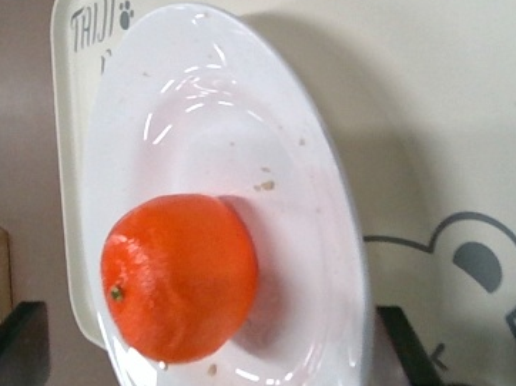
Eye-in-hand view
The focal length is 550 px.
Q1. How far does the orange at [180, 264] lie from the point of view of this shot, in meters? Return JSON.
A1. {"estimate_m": 0.215}

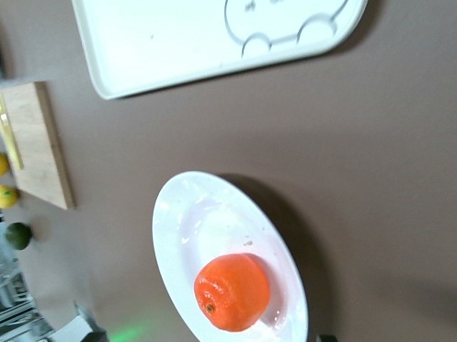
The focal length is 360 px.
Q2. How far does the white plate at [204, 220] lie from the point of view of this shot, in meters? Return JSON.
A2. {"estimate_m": 0.383}

